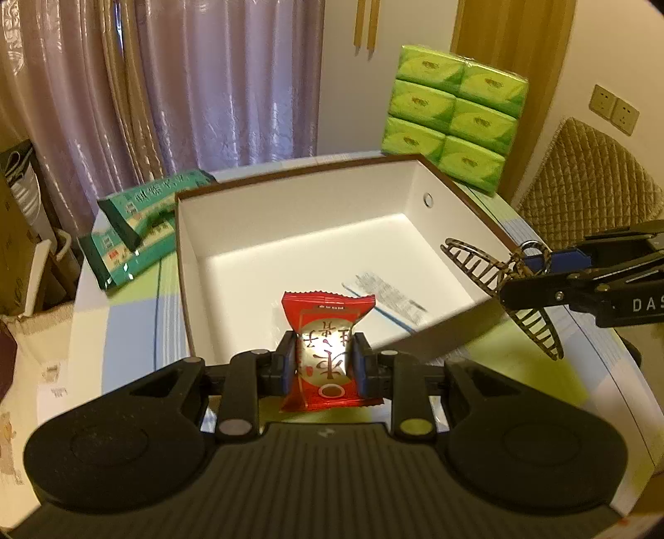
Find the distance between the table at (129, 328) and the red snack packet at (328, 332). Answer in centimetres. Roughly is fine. ~31 centimetres.
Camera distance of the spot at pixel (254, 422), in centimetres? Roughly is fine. ~6 centimetres.
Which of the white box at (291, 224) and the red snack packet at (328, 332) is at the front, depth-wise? The red snack packet.
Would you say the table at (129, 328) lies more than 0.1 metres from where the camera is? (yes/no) Yes.
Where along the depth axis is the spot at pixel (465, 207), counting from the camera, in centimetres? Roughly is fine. ~36 centimetres.
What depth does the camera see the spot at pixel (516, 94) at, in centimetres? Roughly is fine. ~43 centimetres.
